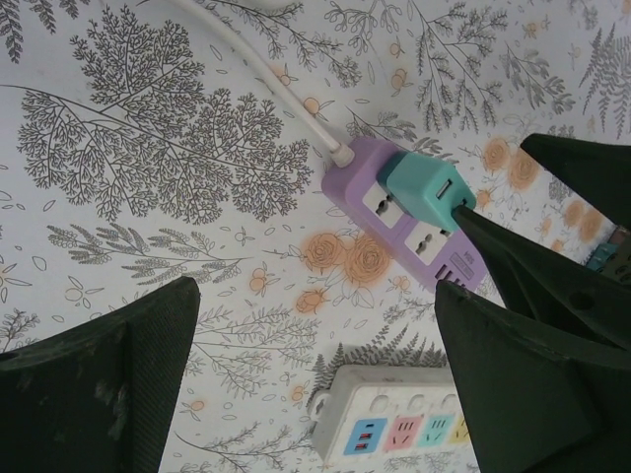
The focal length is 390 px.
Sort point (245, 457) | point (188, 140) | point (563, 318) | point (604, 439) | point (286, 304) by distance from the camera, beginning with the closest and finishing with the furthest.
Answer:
point (604, 439) → point (563, 318) → point (188, 140) → point (286, 304) → point (245, 457)

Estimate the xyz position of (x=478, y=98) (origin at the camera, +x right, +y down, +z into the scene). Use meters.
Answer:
(0.129, -0.108, 0.297)

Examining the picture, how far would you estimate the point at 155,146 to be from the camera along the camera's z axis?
0.209 m

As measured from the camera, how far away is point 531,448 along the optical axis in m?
0.080

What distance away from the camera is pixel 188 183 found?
8.77 inches

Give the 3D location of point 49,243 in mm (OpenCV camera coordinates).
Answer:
(-138, 3, 201)

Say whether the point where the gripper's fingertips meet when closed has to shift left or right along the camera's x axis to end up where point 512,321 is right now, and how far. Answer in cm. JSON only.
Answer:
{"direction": "right", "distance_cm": 4.9}

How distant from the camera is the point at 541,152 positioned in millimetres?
214

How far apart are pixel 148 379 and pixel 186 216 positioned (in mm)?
135

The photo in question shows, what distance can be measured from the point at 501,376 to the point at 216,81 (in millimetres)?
196

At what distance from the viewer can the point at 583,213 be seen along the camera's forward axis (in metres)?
0.407

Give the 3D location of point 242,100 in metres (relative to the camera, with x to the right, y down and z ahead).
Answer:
(-0.040, -0.079, 0.221)

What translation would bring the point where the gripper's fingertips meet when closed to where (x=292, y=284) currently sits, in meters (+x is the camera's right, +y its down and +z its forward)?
(-0.015, 0.015, 0.125)

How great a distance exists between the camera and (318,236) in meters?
0.272

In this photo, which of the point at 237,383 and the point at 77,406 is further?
the point at 237,383

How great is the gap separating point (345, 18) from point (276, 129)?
0.261 ft

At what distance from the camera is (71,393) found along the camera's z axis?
74 millimetres

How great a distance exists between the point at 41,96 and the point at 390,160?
18.8 cm

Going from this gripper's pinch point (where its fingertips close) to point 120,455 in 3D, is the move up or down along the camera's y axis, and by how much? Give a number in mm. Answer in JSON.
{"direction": "down", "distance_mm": 34}

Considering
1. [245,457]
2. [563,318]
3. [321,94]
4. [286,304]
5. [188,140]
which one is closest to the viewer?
[563,318]

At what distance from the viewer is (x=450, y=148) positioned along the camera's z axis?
30.0 centimetres

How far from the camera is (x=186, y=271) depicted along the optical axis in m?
0.238

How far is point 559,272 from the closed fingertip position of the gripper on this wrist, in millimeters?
106

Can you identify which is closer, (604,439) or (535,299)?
(604,439)

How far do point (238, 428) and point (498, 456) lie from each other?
0.240m

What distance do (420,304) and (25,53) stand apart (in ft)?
1.031

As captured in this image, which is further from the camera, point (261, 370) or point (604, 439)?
point (261, 370)
